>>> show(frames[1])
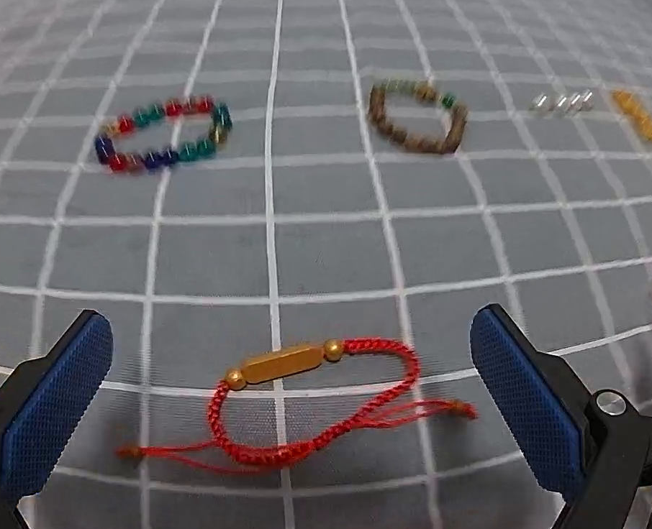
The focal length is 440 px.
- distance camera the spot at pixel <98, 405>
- 5.6 inches
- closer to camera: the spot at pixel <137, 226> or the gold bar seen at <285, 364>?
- The gold bar seen at <285, 364>
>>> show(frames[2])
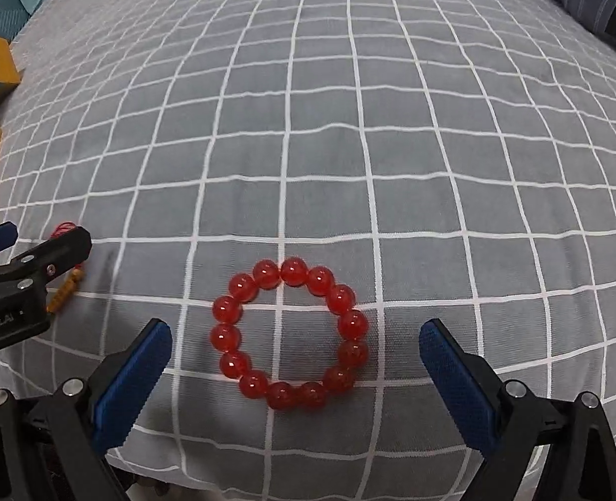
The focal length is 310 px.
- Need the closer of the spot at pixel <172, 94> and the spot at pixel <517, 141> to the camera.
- The spot at pixel <517, 141>
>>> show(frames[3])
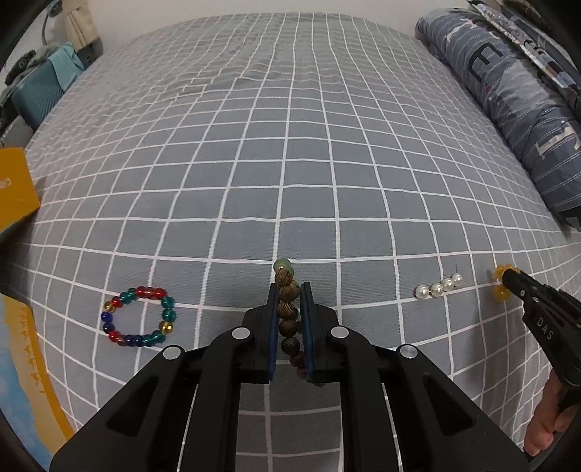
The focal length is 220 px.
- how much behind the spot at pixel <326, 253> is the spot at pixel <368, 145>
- 2.8 inches
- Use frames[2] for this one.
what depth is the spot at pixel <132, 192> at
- 6.9 inches
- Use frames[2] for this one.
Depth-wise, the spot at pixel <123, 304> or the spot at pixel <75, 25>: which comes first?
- The spot at pixel <123, 304>
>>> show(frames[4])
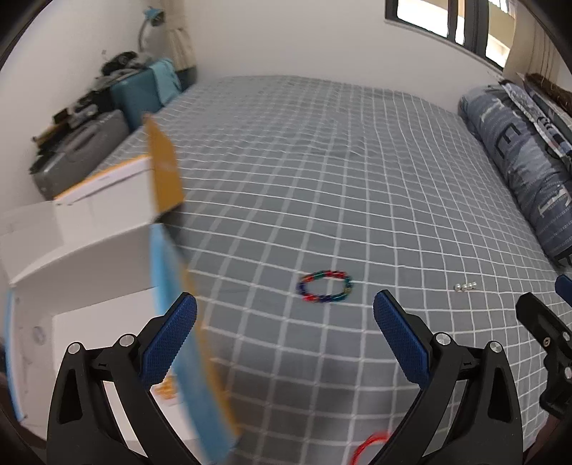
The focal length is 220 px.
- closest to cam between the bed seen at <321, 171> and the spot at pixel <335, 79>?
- The bed seen at <321, 171>
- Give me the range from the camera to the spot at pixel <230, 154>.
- 20.3 inches
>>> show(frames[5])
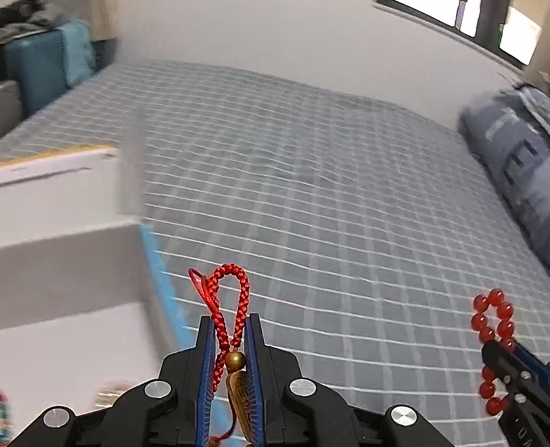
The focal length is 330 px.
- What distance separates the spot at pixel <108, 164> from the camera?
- 18.3 inches
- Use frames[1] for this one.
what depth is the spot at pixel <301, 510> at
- 5.2 inches
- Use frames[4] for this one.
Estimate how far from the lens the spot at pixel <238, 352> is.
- 9.0 inches
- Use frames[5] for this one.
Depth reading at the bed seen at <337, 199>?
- 25.6 inches
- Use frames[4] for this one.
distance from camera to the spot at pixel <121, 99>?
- 23.2 inches
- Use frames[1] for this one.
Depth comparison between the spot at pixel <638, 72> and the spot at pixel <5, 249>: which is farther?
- The spot at pixel <638, 72>
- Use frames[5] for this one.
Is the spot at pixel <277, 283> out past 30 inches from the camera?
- No
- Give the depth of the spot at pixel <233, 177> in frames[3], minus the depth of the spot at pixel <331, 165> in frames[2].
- 1.3 inches
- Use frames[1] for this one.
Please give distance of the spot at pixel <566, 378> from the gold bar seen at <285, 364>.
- 3.9 inches
